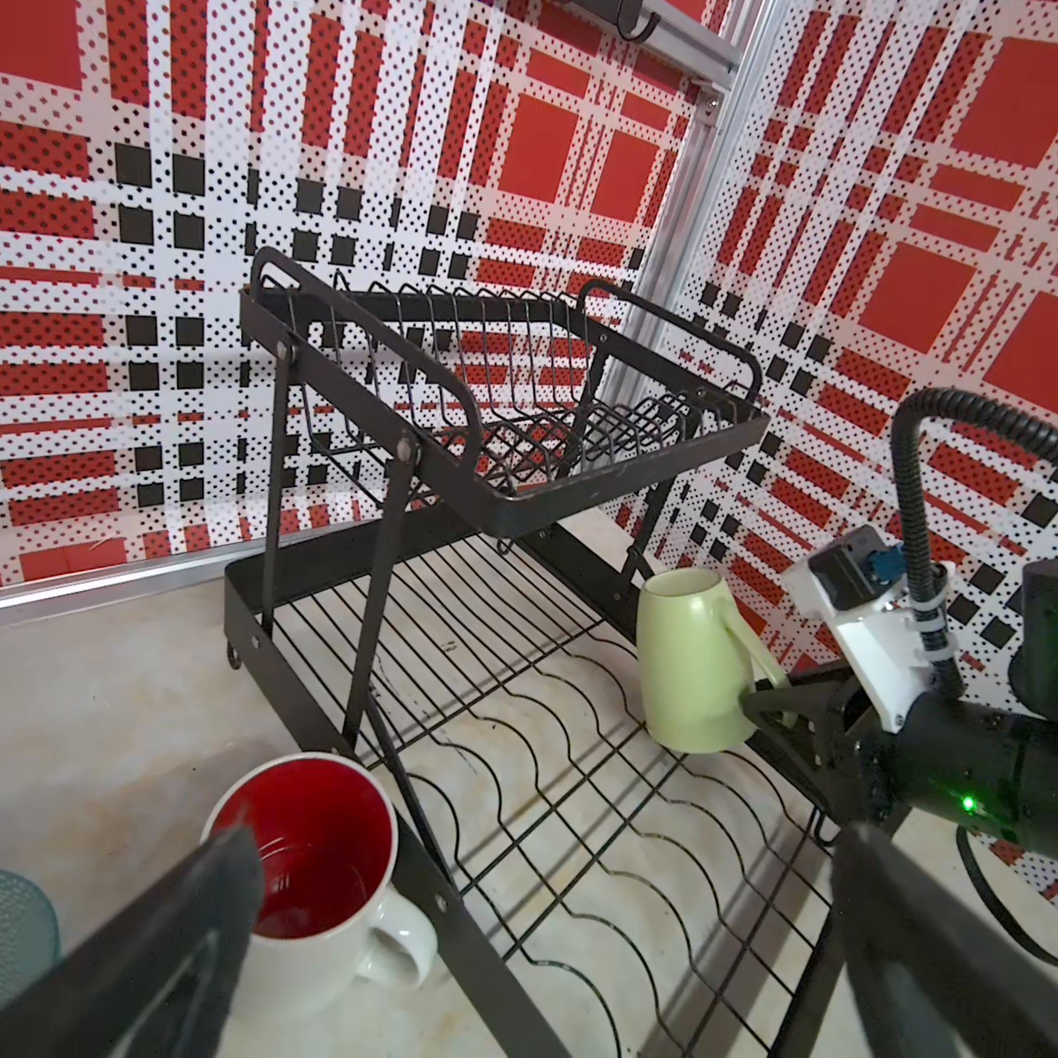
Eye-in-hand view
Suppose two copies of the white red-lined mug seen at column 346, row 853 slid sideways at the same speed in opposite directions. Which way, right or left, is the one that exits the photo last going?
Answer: Right
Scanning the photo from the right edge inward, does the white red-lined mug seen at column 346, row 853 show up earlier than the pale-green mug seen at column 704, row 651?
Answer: No
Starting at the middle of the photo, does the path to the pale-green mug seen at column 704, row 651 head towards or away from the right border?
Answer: Towards
